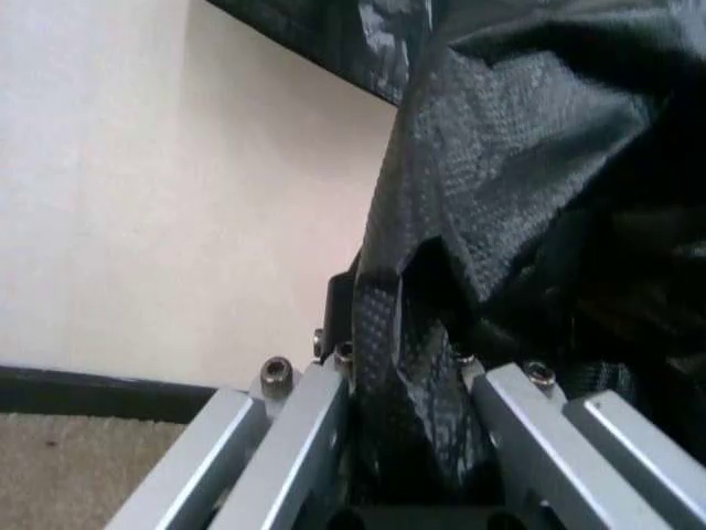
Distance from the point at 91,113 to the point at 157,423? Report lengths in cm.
The Euclidean distance from the point at 157,423 to the point at 91,113 measures 31.0 cm.
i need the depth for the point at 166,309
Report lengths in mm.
The camera is separated from the point at 166,309 by 409 mm.
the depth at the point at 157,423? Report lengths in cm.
In this image, the depth of the point at 157,423 is roughly 47.5 cm.
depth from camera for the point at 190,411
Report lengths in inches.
The depth of the point at 190,411 is 19.1 in.
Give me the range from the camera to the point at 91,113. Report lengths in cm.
In camera coordinates, the point at 91,113 has a depth of 30.0 cm.
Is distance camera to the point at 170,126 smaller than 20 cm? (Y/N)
N
